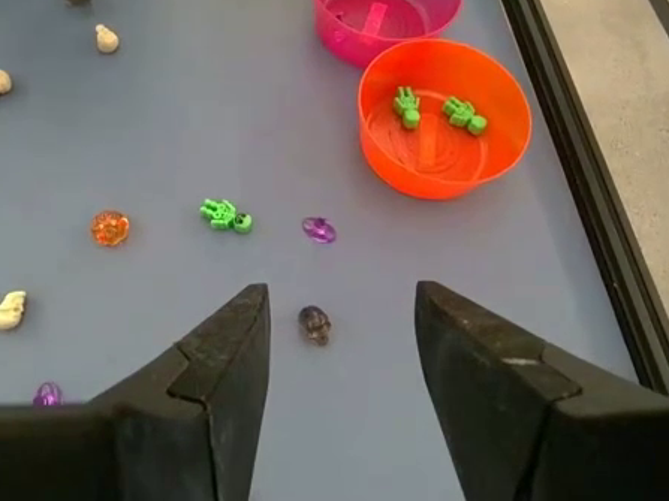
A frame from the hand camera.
In the wrist camera view, aligning the jaws with the orange bowl seen at (443, 117) takes a move of 10.3 centimeters right and 0.5 centimeters up.
The dark trinket seen at (315, 323) appears at a camera distance of 29.4 centimeters.
Only counting the approach direction, the orange bowl seen at (443, 117) is forward of the fingertip plane by 28.3 centimeters.
